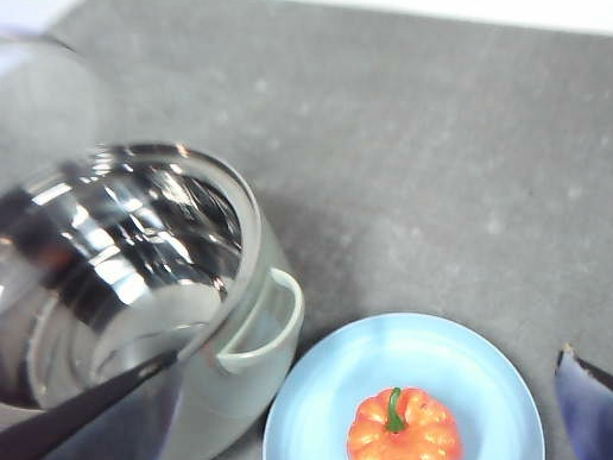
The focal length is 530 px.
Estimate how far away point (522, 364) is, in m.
0.43
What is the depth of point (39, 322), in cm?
42.9
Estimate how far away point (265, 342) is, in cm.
35.9
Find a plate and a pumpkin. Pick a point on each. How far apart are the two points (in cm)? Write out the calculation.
Plate: at (480, 394), depth ≈ 41.4 cm
Pumpkin: at (404, 447), depth ≈ 34.5 cm
Gap in the image plane ≈ 6.5 cm
Depth gap = 41.4 − 34.5 = 6.9 cm
Straight-line distance = √(gap in the image plane² + depth gap²) = √(6.5² + 6.9²) = 9.5 cm
